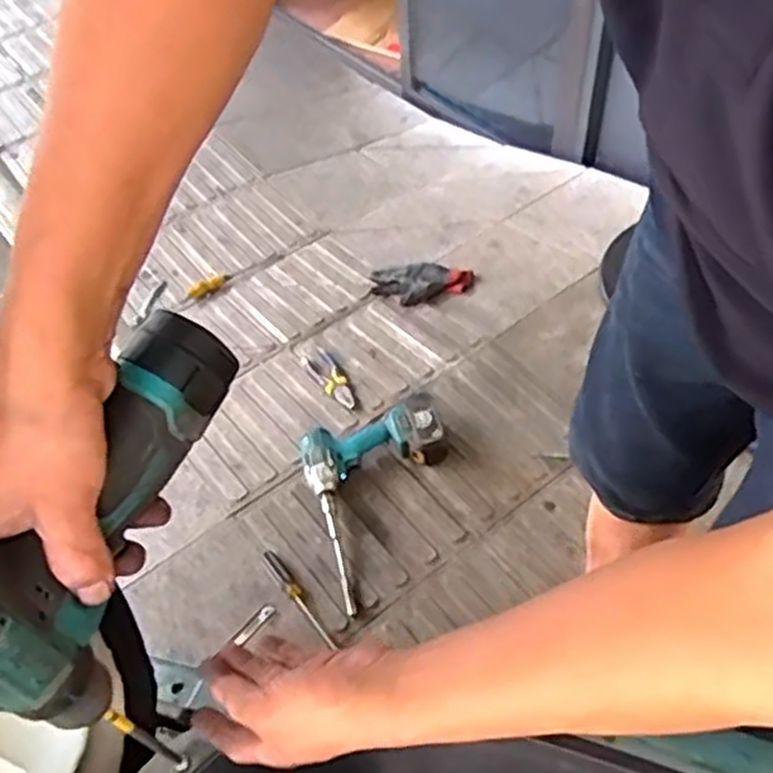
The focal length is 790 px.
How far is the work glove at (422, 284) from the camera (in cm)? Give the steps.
Opposite edges: (371, 291), (475, 275)
Actual size parallel to the image plane ≈ 22.8 cm
Size in the image = √((475 - 371)² + (291 - 275)²) = 105 px
Distance from the camera = focal length × actual size / size in the image = 790 × 22.8 / 105 = 171.5 cm
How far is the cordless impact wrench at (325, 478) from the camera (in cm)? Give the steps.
Opposite edges: (304, 434), (359, 614)
Actual size parallel to the image plane ≈ 31.7 cm
Size in the image = √((359 - 304)² + (614 - 434)²) = 188 px
Distance from the camera = focal length × actual size / size in the image = 790 × 31.7 / 188 = 133.2 cm
